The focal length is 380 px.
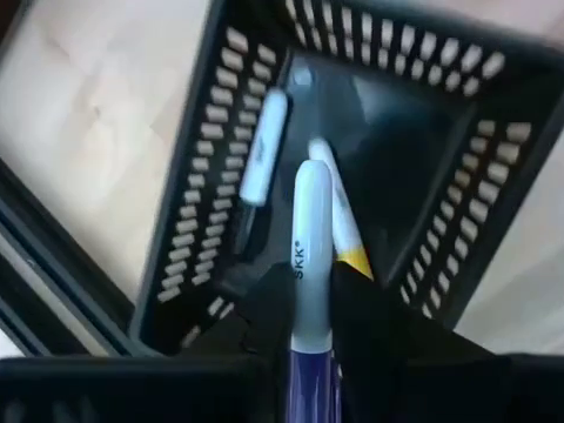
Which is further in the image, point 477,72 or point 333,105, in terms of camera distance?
point 333,105

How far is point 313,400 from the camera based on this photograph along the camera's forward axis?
9.8cm

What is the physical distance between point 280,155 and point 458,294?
99mm

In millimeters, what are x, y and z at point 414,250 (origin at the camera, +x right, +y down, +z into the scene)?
(60, 18, 173)

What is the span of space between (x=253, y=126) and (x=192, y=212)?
48mm

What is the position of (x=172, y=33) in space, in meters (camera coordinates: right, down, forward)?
(-0.054, -0.088, 0.187)

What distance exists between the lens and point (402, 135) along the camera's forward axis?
16.6 centimetres

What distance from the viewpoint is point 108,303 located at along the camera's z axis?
21.6 centimetres

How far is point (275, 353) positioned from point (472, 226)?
0.10m

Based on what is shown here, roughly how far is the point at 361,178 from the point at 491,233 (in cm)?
6.7

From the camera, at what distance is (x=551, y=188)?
15.5cm

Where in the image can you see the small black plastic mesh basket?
(452, 141)

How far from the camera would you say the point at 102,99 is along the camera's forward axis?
0.20 meters

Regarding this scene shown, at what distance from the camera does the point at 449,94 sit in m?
0.15

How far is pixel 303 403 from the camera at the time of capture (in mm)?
98

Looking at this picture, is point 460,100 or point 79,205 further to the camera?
point 79,205

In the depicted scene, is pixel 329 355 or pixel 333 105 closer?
pixel 329 355

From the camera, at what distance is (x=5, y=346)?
251 millimetres
